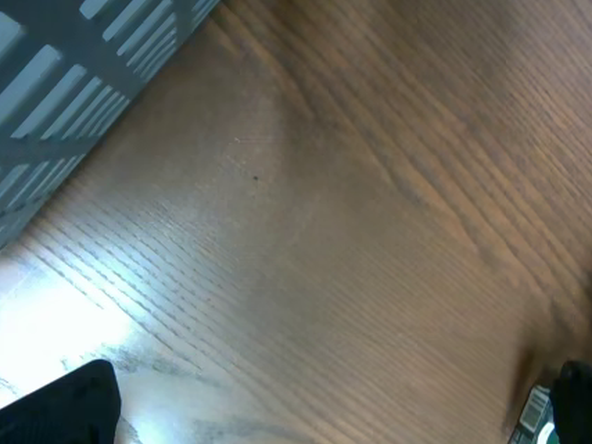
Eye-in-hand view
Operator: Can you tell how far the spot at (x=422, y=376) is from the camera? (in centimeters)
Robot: 33.4 cm
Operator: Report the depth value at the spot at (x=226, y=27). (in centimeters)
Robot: 28.7 cm
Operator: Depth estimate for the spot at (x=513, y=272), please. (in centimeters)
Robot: 33.7 cm
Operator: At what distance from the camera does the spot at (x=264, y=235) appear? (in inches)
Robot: 12.0 in
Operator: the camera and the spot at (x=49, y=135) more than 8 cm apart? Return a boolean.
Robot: true
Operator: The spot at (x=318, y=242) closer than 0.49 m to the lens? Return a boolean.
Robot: true
